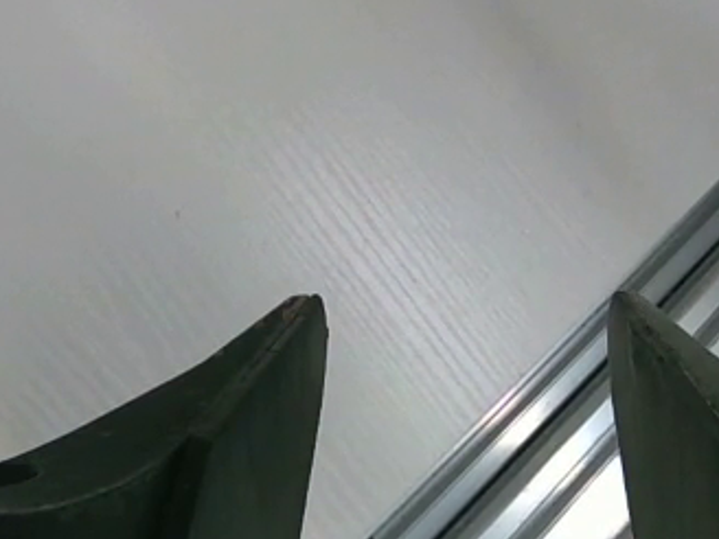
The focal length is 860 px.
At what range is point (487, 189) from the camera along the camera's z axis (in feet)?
1.09

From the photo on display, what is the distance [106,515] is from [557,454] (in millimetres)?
282

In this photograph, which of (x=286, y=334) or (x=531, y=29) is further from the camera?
(x=531, y=29)

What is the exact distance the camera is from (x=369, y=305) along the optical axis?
1.026 feet

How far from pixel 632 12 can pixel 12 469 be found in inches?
13.56

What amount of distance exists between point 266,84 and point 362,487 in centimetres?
14.7

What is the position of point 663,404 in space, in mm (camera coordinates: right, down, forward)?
(39, 17, 106)

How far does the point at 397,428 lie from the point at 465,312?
5.0 centimetres

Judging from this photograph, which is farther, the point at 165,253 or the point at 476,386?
the point at 476,386

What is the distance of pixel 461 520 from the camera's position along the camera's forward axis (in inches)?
12.44

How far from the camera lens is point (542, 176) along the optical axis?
339 mm

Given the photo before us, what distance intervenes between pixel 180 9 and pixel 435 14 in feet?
0.32

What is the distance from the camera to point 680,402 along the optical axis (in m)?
0.10

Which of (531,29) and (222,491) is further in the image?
(531,29)

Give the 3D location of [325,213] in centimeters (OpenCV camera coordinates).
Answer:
(-1.2, -2.0, 31.2)

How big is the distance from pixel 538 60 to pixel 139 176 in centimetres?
16.5

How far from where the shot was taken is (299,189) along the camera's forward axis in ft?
1.02

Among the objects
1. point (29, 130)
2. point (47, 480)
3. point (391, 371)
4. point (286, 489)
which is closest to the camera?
point (47, 480)

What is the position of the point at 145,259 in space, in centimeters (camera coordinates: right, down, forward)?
(-7.0, -0.4, 29.3)

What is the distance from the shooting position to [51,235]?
28.6 centimetres

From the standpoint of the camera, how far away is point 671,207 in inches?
14.01

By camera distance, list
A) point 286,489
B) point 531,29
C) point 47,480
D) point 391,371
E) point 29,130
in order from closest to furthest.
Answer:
point 47,480 → point 286,489 → point 29,130 → point 391,371 → point 531,29

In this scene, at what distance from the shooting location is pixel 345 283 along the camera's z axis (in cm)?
31.1
